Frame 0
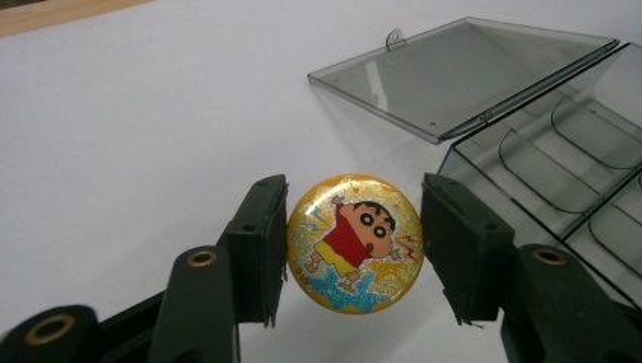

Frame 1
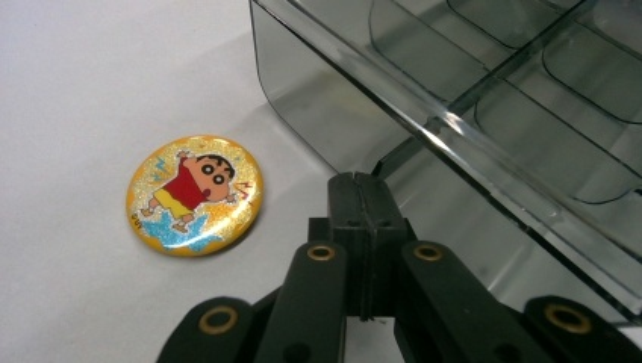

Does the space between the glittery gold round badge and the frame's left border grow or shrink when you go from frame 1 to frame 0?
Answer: grow
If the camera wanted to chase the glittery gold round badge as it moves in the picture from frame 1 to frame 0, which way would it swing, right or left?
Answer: right
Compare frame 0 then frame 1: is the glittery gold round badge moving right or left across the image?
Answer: left
